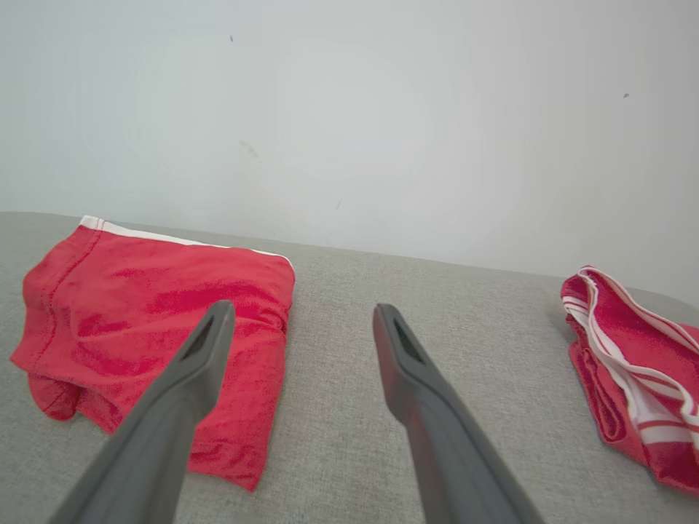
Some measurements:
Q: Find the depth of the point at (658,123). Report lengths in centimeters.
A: 48.5
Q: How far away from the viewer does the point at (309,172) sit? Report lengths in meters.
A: 0.573
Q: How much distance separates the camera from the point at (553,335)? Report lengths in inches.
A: 11.9
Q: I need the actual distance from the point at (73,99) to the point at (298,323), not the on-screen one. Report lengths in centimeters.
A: 63.1
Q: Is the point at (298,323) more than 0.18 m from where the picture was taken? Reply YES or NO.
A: YES
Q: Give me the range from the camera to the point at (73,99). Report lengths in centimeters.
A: 57.1
